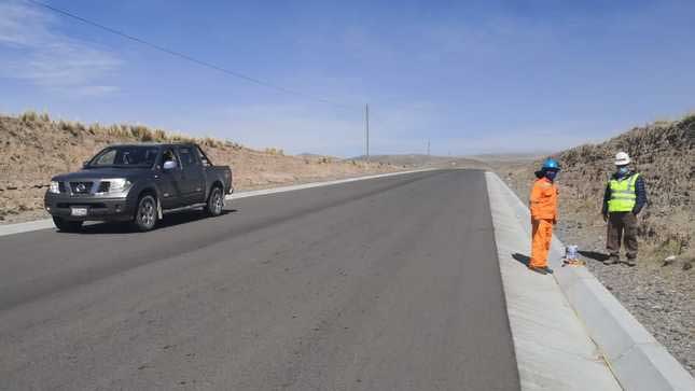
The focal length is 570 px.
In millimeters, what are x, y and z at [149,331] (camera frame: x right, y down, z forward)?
(-1795, 1229, 5160)

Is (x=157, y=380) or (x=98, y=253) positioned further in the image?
(x=98, y=253)

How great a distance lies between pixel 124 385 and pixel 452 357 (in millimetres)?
2516

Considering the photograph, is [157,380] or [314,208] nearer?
[157,380]

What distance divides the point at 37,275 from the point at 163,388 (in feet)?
14.9

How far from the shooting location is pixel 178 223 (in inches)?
534

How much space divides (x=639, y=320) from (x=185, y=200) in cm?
1061

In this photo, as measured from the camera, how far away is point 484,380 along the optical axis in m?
4.22

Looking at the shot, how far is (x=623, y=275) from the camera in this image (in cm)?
826

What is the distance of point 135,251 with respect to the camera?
9367 mm

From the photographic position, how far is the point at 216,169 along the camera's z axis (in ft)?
50.4

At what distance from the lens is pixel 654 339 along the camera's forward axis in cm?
479

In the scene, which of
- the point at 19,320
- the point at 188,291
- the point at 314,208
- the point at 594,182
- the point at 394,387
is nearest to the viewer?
the point at 394,387

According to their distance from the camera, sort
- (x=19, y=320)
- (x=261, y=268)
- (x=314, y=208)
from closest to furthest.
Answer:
(x=19, y=320) < (x=261, y=268) < (x=314, y=208)

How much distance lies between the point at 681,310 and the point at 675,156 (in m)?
18.3

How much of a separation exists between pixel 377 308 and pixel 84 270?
4.24 meters

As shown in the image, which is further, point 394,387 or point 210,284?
point 210,284

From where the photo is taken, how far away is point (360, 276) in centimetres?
775

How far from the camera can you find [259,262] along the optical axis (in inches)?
336

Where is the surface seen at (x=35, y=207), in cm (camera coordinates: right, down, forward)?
(-1043, 40, 1902)

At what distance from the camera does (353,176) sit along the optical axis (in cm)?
5694

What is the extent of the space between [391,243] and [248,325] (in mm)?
5538

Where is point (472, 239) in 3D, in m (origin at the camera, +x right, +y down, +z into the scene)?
(2.53, 0.89, 11.54)
